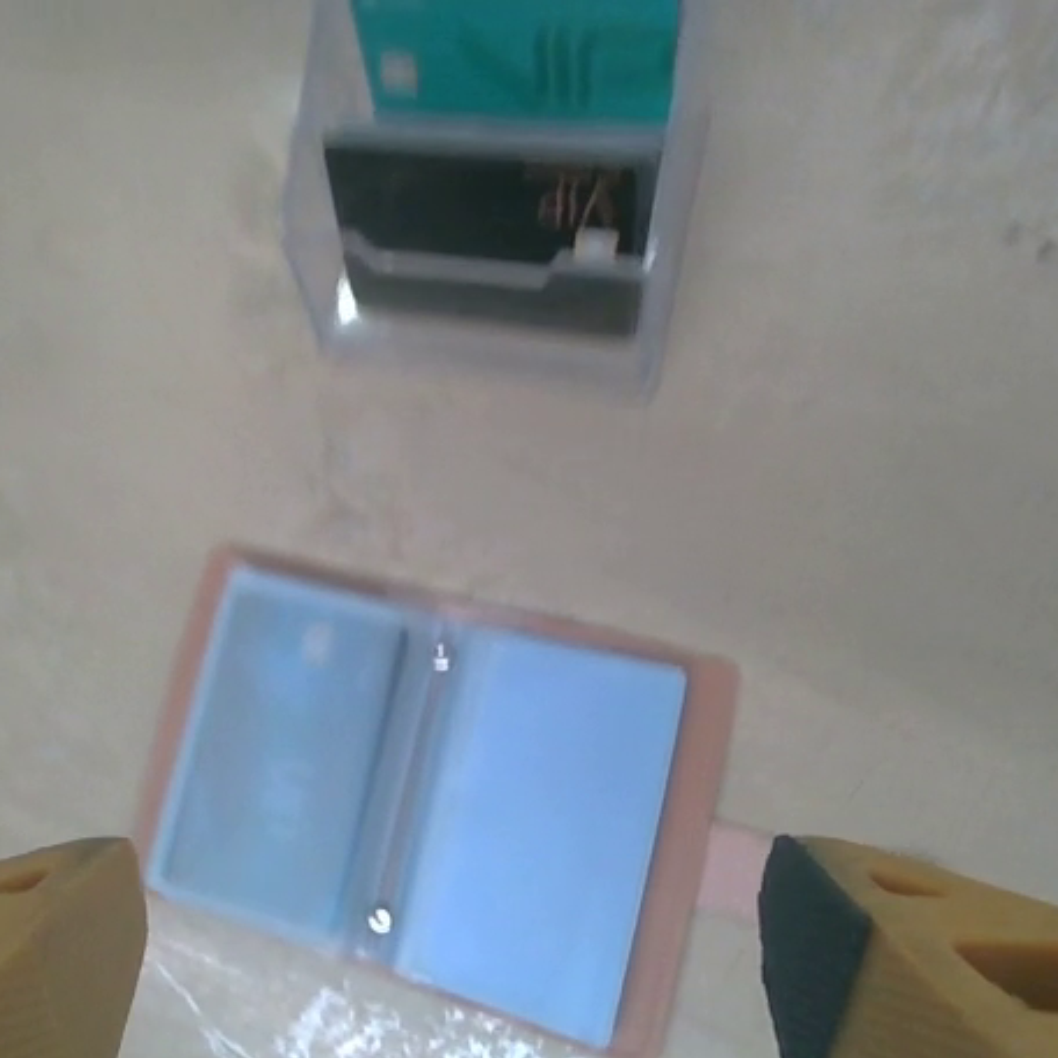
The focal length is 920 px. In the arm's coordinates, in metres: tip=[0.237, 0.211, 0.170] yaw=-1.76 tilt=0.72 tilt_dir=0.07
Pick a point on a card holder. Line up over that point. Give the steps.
Card holder: pixel (435, 792)
Where the gripper would land: (590, 804)
Error right in the picture ≈ -0.042 m
Error up in the picture ≈ 0.003 m
Picture right, in the arm's axes = (cos(yaw), sin(yaw)) = (cos(-1.76), sin(-1.76)) = (-0.188, -0.982)
Picture up, in the arm's axes = (-sin(yaw), cos(yaw)) = (0.982, -0.188)
Move = error right × picture right + error up × picture up = -0.042 × (-0.188, -0.982) + 0.003 × (0.982, -0.188) = (0.011, 0.041) m
Target = tip + move = (0.237, 0.211) + (0.011, 0.041) = (0.248, 0.252) m
Length of the move = √(0.011² + 0.041²) = 0.042 m
Lined up already (within 0.02 m)? 0.042 ≥ 0.02, so no
